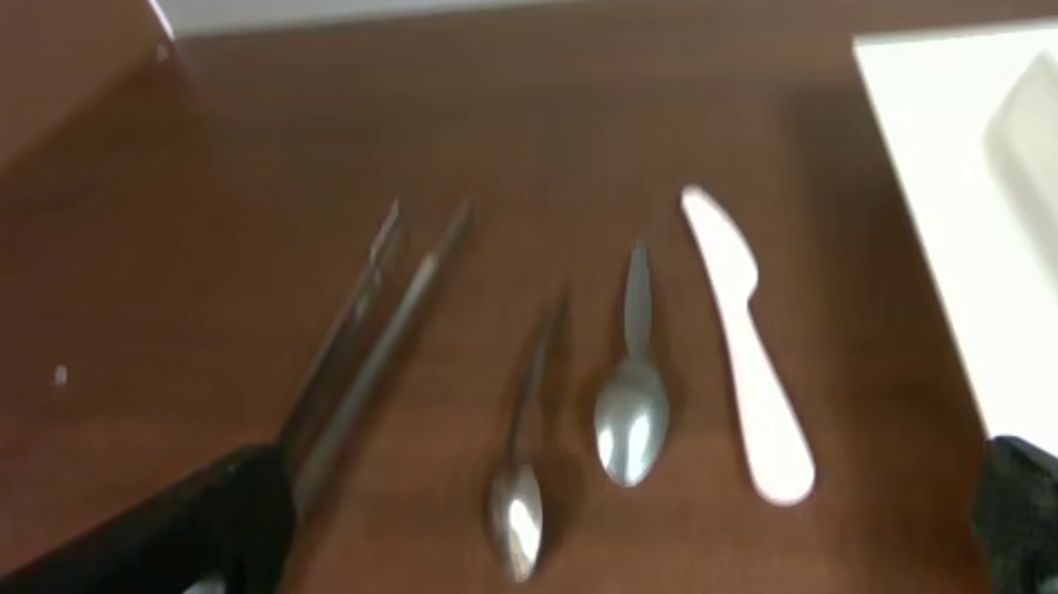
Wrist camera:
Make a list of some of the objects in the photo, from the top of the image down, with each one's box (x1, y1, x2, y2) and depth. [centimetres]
1. white plastic knife: [680, 185, 816, 505]; 26.1 cm
2. metal chopstick: [278, 200, 400, 476]; 32.8 cm
3. metal chopstick: [291, 202, 471, 518]; 28.6 cm
4. metal spoon: [593, 245, 669, 487]; 27.3 cm
5. metal spoon: [487, 303, 562, 583]; 25.5 cm

